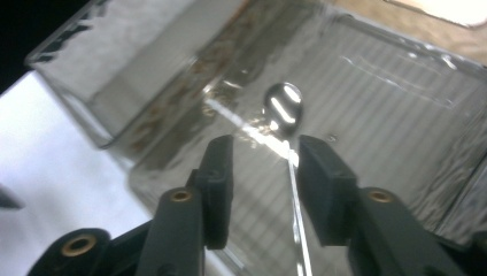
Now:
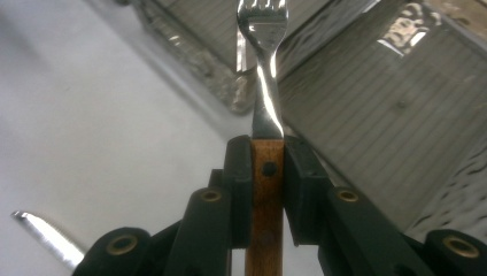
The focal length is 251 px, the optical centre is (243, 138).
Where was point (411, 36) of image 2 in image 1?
out of view
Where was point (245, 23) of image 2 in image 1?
moved
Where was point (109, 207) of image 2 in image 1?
out of view
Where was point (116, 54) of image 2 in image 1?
hidden
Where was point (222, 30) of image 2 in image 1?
[271, 194]
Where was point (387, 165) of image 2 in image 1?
out of view
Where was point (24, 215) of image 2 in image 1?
out of view
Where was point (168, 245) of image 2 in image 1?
on the gripper
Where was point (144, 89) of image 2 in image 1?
out of view
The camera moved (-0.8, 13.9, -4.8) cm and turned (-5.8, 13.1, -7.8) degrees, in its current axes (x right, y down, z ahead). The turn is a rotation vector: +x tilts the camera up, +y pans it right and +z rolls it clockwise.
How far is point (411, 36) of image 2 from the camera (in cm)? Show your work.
Same point in image 1: out of view, so can't triangulate
Estimated depth ≈ 27.0 cm
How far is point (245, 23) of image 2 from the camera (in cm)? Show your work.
Same point in image 1: it moved, so can't triangulate
Estimated depth ≈ 9.2 cm
